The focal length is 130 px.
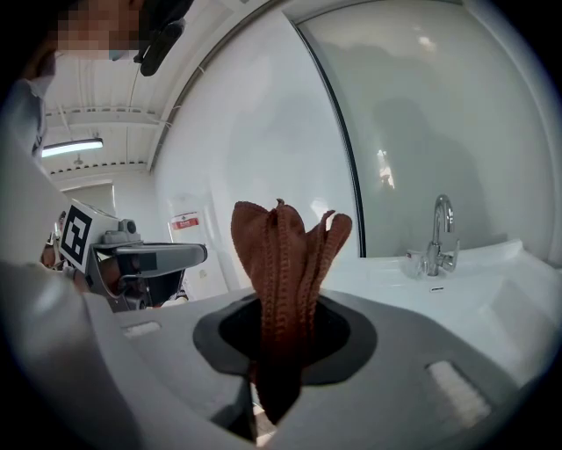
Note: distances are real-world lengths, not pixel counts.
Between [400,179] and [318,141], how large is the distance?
408 millimetres

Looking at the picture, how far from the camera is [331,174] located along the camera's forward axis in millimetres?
487

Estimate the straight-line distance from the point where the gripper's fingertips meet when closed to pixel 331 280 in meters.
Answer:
0.509

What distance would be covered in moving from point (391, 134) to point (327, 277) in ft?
2.352

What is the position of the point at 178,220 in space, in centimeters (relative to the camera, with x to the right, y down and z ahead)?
(-77.3, -0.5, 83.5)

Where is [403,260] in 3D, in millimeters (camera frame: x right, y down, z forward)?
(439, 145, 372)

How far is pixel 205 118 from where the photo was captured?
89.9cm

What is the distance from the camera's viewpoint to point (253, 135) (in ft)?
2.149

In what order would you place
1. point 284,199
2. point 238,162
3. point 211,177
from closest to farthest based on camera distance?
point 284,199
point 238,162
point 211,177

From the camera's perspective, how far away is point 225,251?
0.969m

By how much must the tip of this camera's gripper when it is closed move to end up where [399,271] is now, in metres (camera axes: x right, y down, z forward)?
(0.421, 0.127, 0.259)

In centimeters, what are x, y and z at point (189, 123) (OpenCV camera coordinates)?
(-104.6, -108.7, 109.4)

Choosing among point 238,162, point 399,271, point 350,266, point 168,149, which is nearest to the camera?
point 399,271

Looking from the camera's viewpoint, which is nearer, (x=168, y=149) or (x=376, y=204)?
(x=376, y=204)

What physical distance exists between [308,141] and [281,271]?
1.882ft

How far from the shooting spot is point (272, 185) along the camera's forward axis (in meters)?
0.638

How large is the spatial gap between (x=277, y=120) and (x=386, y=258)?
2.552 ft

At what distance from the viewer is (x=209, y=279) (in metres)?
0.919

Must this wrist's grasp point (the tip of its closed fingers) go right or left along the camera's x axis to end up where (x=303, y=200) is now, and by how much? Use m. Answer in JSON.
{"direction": "right", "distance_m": 0.096}

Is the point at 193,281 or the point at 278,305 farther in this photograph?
the point at 193,281

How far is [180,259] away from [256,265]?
103 millimetres

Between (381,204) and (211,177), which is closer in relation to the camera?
(381,204)

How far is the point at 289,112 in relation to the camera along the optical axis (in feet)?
1.720

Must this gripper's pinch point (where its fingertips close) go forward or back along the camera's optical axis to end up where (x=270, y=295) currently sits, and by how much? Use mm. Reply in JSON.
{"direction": "back", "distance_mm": 30}

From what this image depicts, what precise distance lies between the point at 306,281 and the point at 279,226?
42 millimetres

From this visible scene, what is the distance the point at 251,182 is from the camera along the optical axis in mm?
709

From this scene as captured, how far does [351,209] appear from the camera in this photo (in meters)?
0.471
